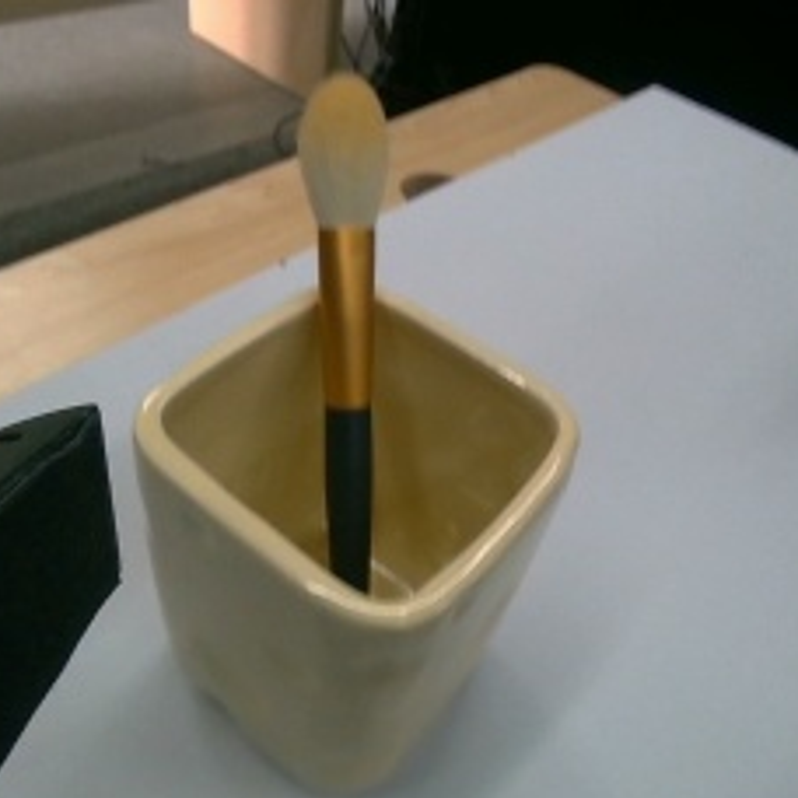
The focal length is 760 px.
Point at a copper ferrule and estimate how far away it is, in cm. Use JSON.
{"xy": [344, 243], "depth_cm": 19.0}
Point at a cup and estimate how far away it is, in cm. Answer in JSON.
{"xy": [334, 666], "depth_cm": 15.5}
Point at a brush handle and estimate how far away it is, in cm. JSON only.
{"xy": [351, 421], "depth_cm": 20.0}
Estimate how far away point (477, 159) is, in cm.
53.2
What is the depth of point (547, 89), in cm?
62.4
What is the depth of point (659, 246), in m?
0.448
